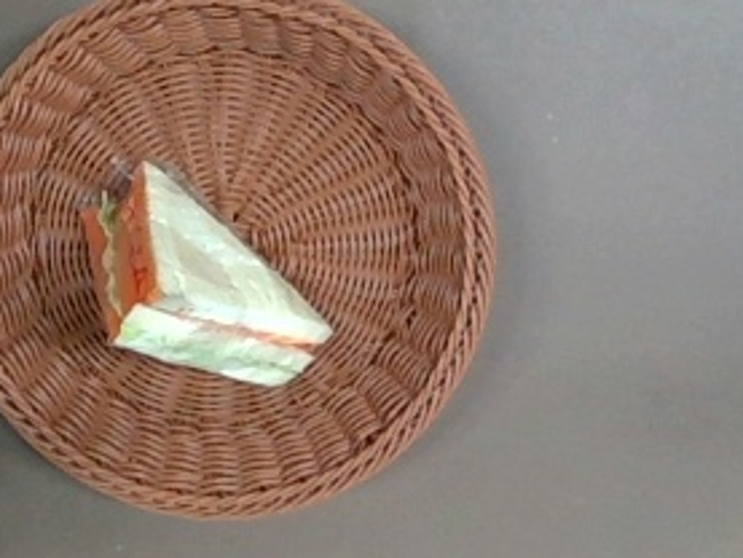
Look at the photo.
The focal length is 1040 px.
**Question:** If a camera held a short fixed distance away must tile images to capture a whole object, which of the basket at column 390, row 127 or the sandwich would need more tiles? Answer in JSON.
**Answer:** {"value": "the basket"}

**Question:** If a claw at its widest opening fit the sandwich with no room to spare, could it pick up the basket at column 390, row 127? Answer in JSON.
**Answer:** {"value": "no"}

